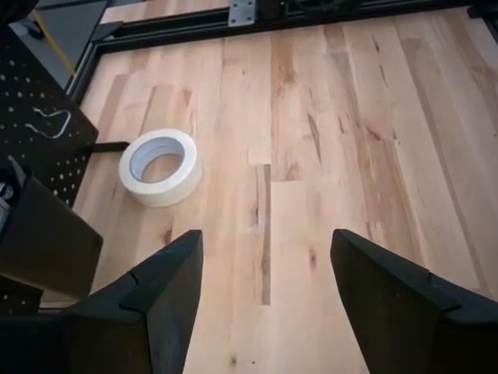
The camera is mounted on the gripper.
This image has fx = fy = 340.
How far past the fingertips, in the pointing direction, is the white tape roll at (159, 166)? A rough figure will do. 0.40 m more.
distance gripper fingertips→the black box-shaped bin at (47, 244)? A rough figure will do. The fingertips are 0.28 m from the black box-shaped bin at (47, 244).
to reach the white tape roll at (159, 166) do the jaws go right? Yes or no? No
